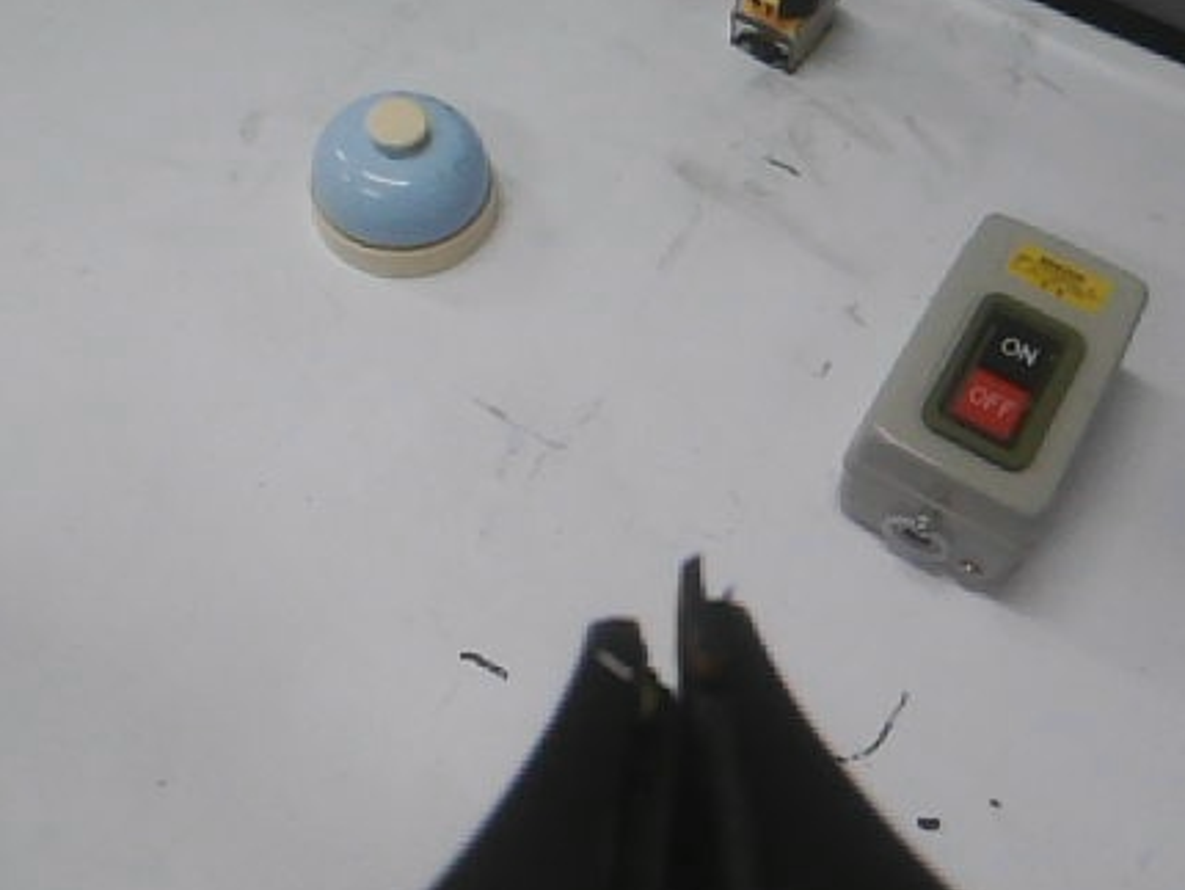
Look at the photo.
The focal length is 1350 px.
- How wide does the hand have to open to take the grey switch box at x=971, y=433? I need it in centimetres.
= 5.4
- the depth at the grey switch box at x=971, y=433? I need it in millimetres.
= 375
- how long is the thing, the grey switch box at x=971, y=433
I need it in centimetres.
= 10.8
